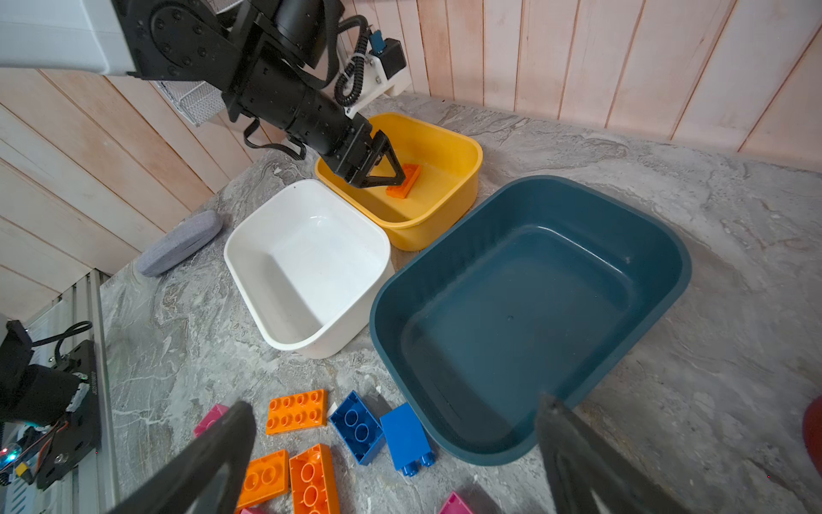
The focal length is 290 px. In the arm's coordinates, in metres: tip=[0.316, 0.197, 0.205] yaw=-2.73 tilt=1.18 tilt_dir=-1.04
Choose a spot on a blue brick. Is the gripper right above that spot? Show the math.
Blue brick: at (358, 427)
Going straight down, the gripper lands at: (456, 470)
Error right in the image ≈ -0.081 m
Error up in the image ≈ 0.032 m
Image right, in the arm's axes = (cos(yaw), sin(yaw)) = (cos(-2.73), sin(-2.73)) = (-0.916, -0.400)
Image up, in the arm's axes = (-sin(yaw), cos(yaw)) = (0.400, -0.916)
Move = error right × image right + error up × image up = -0.081 × (-0.916, -0.400) + 0.032 × (0.400, -0.916) = (0.087, 0.003) m
New position = tip + move = (0.316, 0.197) + (0.087, 0.003) = (0.403, 0.200) m
Distance to move = √(0.087² + 0.003²) = 0.087 m
Lined up (within 0.02 m)? 0.087 ≥ 0.02, so no
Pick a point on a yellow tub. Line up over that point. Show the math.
Yellow tub: at (449, 163)
Going straight down, the gripper lands at: (456, 470)
Error right in the image ≈ 0.048 m (measured in the arm's xy plane; from this camera angle, the point appears left of the landing spot)
Error up in the image ≈ 0.341 m
Image right, in the arm's axes = (cos(yaw), sin(yaw)) = (cos(-2.73), sin(-2.73)) = (-0.916, -0.400)
Image up, in the arm's axes = (-sin(yaw), cos(yaw)) = (0.400, -0.916)
Move = error right × image right + error up × image up = 0.048 × (-0.916, -0.400) + 0.341 × (0.400, -0.916) = (0.092, -0.332) m
New position = tip + move = (0.316, 0.197) + (0.092, -0.332) = (0.408, -0.135) m
Distance to move = √(0.092² + (-0.332)²) = 0.345 m
Lined up before the move (within 0.02 m)? 0.345 ≥ 0.02, so no
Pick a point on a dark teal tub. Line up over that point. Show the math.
Dark teal tub: at (515, 311)
Going straight down, the gripper lands at: (456, 470)
Error right in the image ≈ 0.079 m
Error up in the image ≈ 0.121 m
Image right, in the arm's axes = (cos(yaw), sin(yaw)) = (cos(-2.73), sin(-2.73)) = (-0.916, -0.400)
Image up, in the arm's axes = (-sin(yaw), cos(yaw)) = (0.400, -0.916)
Move = error right × image right + error up × image up = 0.079 × (-0.916, -0.400) + 0.121 × (0.400, -0.916) = (-0.024, -0.142) m
New position = tip + move = (0.316, 0.197) + (-0.024, -0.142) = (0.292, 0.055) m
Distance to move = √((-0.024)² + (-0.142)²) = 0.144 m
Lined up before the move (within 0.02 m)? 0.144 ≥ 0.02, so no
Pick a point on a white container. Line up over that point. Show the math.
White container: at (306, 254)
Going straight down, the gripper lands at: (456, 470)
Error right in the image ≈ -0.184 m
Error up in the image ≈ 0.258 m
Image right, in the arm's axes = (cos(yaw), sin(yaw)) = (cos(-2.73), sin(-2.73)) = (-0.916, -0.400)
Image up, in the arm's axes = (-sin(yaw), cos(yaw)) = (0.400, -0.916)
Move = error right × image right + error up × image up = -0.184 × (-0.916, -0.400) + 0.258 × (0.400, -0.916) = (0.272, -0.163) m
New position = tip + move = (0.316, 0.197) + (0.272, -0.163) = (0.588, 0.034) m
Distance to move = √(0.272² + (-0.163)²) = 0.317 m
Lined up before the move (within 0.02 m)? 0.317 ≥ 0.02, so no
